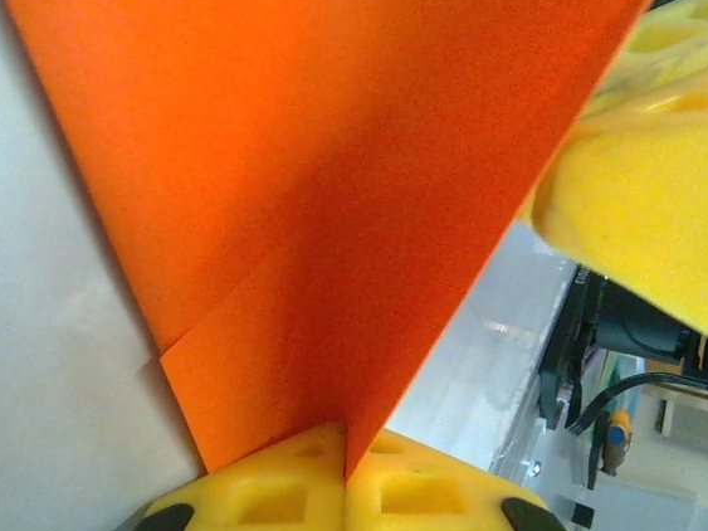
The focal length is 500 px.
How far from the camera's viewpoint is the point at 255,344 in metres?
0.072

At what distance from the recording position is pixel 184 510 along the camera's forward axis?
0.203ft

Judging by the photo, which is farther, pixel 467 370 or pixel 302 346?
pixel 467 370

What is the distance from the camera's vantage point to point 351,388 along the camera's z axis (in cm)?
7.6

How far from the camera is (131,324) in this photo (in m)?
0.059

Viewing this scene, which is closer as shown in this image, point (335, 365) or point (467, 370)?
point (335, 365)

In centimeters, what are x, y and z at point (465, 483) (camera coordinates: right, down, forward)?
(1.5, 3.0, 6.8)

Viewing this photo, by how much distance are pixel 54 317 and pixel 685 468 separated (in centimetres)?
280.9

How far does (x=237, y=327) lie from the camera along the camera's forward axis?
70 mm

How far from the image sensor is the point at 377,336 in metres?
0.071

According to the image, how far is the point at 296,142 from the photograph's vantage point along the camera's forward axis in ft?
0.219

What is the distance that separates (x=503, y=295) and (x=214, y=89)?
0.164m

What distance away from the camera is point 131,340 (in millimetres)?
60

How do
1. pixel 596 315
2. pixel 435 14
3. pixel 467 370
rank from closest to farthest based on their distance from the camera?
pixel 435 14 < pixel 467 370 < pixel 596 315

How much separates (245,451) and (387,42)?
0.062 m

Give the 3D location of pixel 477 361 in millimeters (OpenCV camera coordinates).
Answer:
(45, 36, 184)

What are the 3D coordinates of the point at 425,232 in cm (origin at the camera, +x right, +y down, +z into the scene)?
(0.9, -0.4, 6.5)

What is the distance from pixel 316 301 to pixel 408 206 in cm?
2.0

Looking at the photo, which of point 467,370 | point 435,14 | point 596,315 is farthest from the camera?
point 596,315

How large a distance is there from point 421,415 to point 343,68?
11.0cm

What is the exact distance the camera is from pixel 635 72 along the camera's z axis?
65 mm
